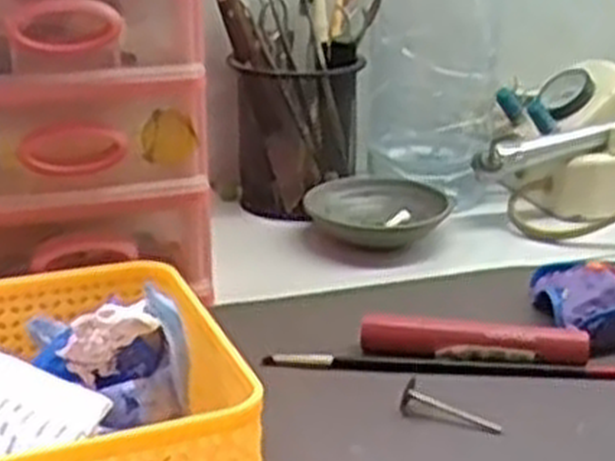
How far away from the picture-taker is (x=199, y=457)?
320mm

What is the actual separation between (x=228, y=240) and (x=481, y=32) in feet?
0.685

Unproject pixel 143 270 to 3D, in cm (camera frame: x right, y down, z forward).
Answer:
(-6.6, 1.6, 41.9)

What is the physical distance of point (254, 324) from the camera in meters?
0.519

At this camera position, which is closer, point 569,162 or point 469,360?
point 469,360

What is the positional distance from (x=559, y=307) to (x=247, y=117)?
25.5 cm

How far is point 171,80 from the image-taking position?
1.635 ft

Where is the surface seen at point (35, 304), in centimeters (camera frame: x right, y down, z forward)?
(-10.8, 2.9, 41.5)

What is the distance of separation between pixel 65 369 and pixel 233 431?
0.282ft

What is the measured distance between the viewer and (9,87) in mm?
480

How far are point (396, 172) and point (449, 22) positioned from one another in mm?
105

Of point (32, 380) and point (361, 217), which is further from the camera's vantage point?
point (361, 217)

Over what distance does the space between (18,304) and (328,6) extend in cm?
31.9

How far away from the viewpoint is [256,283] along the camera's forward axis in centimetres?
62.2

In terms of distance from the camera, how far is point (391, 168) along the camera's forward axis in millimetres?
679

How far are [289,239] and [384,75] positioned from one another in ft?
0.412

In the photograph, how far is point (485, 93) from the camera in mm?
683

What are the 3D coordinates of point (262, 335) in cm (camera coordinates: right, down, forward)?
(-2.2, 5.2, 50.7)

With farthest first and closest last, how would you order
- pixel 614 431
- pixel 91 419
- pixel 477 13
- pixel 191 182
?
pixel 477 13 > pixel 191 182 > pixel 614 431 > pixel 91 419

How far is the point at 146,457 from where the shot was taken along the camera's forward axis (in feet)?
1.025

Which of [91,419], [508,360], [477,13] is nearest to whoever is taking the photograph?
[91,419]

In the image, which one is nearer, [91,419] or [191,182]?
[91,419]

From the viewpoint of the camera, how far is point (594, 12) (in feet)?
2.515
